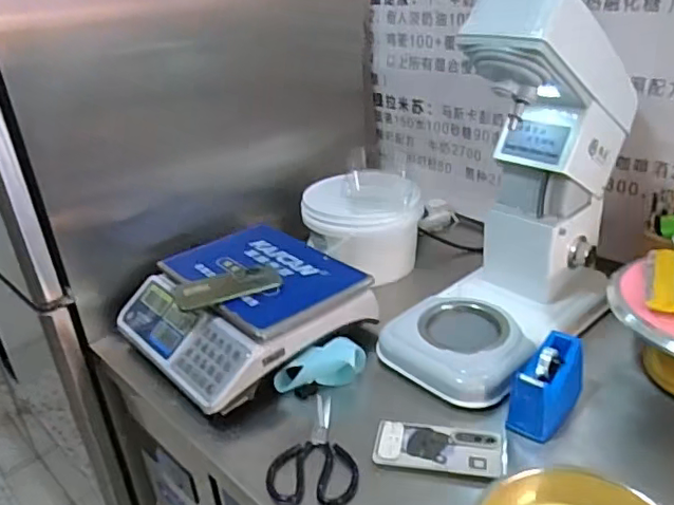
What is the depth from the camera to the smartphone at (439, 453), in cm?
77.4
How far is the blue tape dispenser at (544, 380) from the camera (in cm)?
81.2
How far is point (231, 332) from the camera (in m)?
0.947
